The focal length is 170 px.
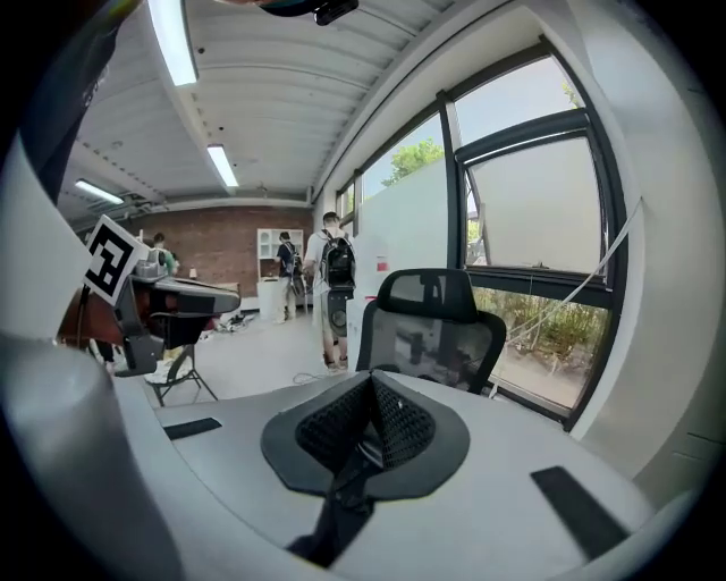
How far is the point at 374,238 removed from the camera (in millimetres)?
1084

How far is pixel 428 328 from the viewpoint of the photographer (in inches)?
21.15

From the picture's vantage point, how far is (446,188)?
1065 mm

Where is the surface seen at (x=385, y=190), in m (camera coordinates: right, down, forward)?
(0.182, -1.108, 1.751)

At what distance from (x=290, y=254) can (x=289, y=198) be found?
5.415 ft

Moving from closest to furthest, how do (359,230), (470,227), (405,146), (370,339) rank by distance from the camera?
(370,339), (470,227), (405,146), (359,230)

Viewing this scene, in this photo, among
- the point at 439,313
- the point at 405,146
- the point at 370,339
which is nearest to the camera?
the point at 439,313

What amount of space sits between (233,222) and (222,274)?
114.6cm

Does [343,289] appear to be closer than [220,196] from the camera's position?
Yes

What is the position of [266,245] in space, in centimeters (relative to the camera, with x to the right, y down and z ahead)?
(-220.1, -93.4, 328.6)

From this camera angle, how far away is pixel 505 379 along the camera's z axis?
2.719 ft

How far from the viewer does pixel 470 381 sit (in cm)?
41.8

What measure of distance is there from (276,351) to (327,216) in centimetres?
173.4

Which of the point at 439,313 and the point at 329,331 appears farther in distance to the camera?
the point at 329,331

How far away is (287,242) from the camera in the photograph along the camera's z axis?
2891mm

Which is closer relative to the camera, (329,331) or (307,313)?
(329,331)

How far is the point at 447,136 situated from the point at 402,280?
1.162 m

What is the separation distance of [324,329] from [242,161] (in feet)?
9.693

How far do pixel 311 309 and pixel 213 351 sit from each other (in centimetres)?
225.7

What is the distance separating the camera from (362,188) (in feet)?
7.481

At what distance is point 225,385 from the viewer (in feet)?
3.968

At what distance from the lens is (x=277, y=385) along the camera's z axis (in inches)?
53.59

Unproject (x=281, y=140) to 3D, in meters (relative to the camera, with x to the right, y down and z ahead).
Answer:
(-1.174, -2.016, 1.727)
